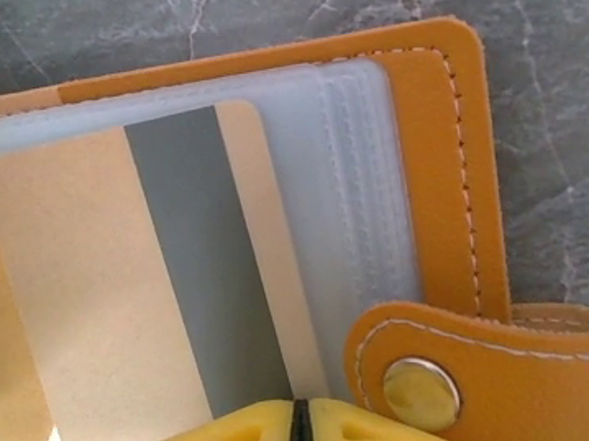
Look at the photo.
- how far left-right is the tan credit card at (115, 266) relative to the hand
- 27 mm left
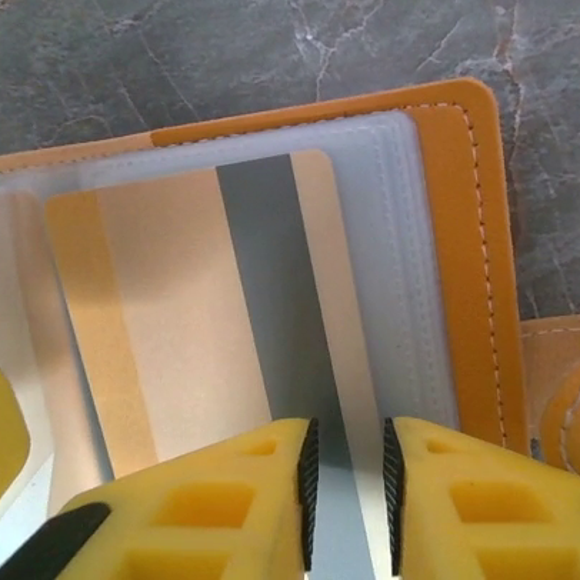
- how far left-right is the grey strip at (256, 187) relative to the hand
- 15 mm left
